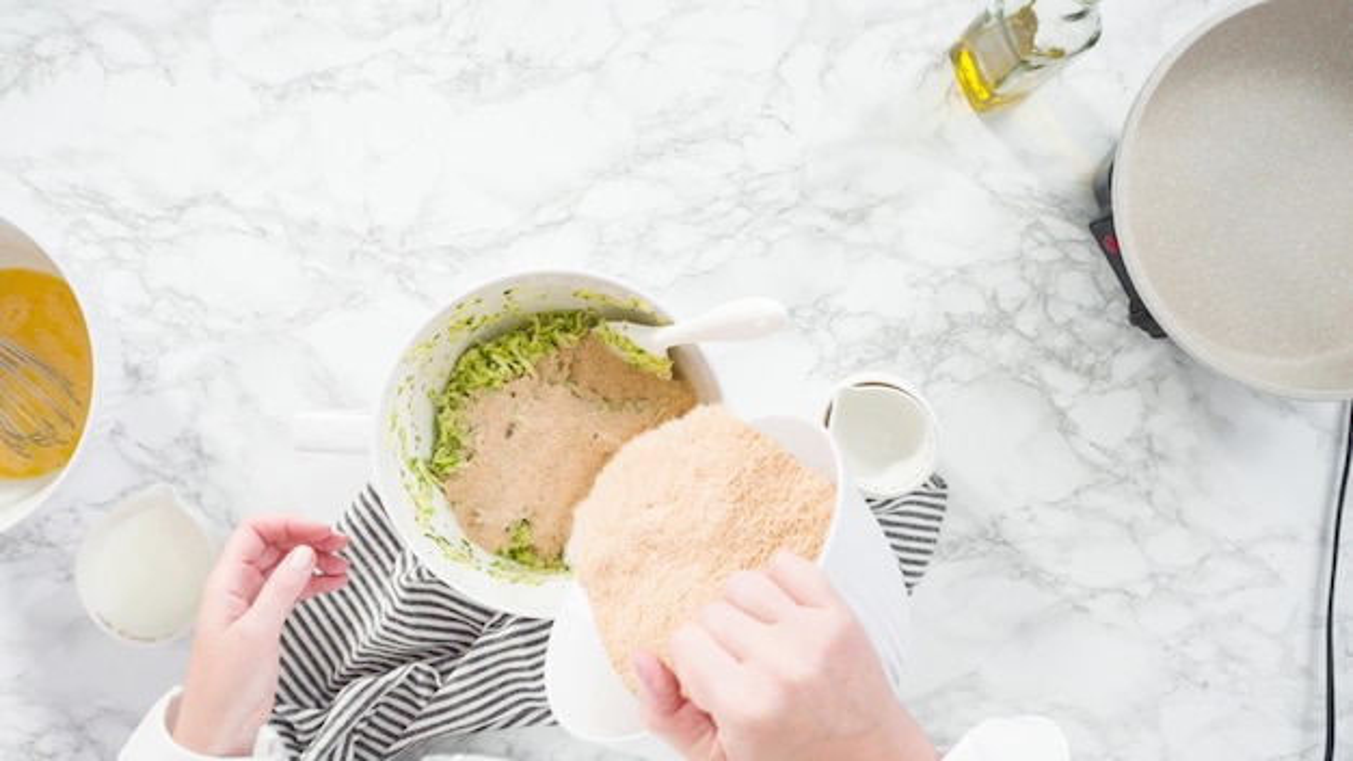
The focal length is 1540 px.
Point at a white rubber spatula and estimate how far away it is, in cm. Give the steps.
Location: (701, 327)
Opposite edges: (608, 342), (787, 312)
Span in pixels = √((787 - 608)² + (342 - 312)²) = 181 px
Physical span ≈ 11.6 cm
Depth = focal length · physical span / span in pixels = 1540 · 11.6 / 181 = 98.7 cm
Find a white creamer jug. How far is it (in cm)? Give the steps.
Location: (145, 567)
Opposite edges: (119, 638), (171, 487)
Span in pixels = √((171 - 119)² + (638 - 487)²) = 160 px
Physical span ≈ 12.2 cm
Depth = focal length · physical span / span in pixels = 1540 · 12.2 / 160 = 117.4 cm
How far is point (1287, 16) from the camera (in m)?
1.160
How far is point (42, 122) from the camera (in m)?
1.231
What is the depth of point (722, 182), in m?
1.235
